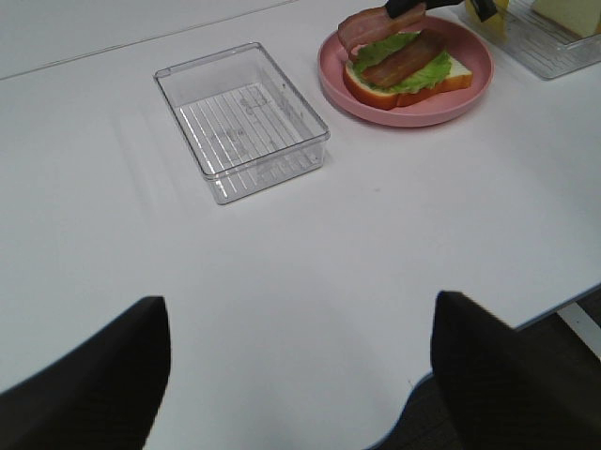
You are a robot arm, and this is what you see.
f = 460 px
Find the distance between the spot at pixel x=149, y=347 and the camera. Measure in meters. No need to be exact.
0.10 m.
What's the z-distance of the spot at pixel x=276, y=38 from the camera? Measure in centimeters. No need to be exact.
66 cm.
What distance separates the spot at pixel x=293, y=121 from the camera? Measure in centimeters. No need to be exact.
54 cm.
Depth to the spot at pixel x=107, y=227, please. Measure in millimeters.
454 mm.
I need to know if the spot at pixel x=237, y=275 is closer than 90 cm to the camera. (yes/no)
Yes.
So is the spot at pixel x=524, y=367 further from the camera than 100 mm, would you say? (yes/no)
No.
